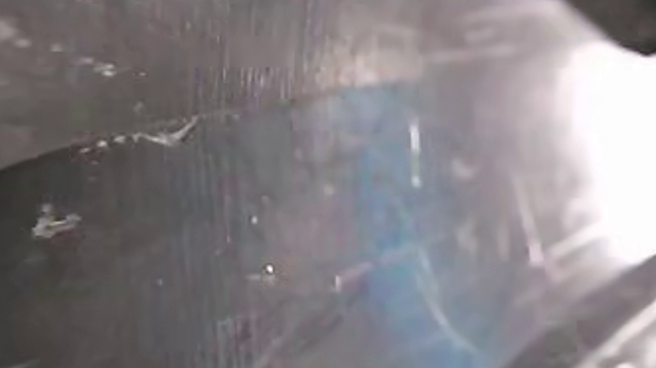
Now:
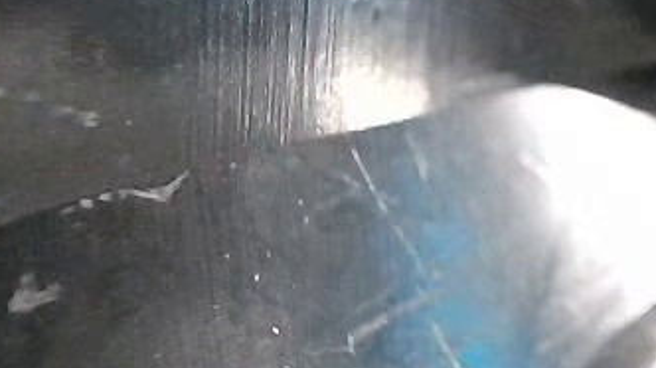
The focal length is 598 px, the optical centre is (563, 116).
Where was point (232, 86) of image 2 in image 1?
moved
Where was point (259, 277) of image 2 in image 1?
moved
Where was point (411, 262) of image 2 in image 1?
moved
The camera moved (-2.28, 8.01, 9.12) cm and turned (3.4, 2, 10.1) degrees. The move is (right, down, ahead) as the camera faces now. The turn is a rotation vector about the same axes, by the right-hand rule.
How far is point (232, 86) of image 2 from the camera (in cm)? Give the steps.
Match in image 1: it moved, so can't triangulate
Estimated depth ~ 7.2 cm
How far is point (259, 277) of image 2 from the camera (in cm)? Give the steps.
Match in image 1: it moved, so can't triangulate
Estimated depth ~ 8.1 cm
